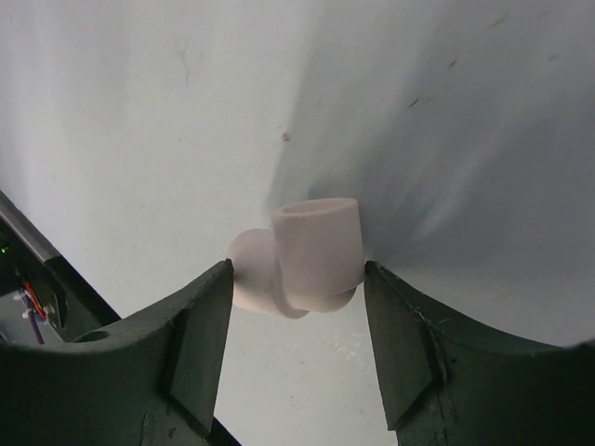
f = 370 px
1. Report fingertip-to-white elbow fitting range. I need it in cm. Reply in plain English.
From the end effector fingertips to the white elbow fitting it is 1.5 centimeters.
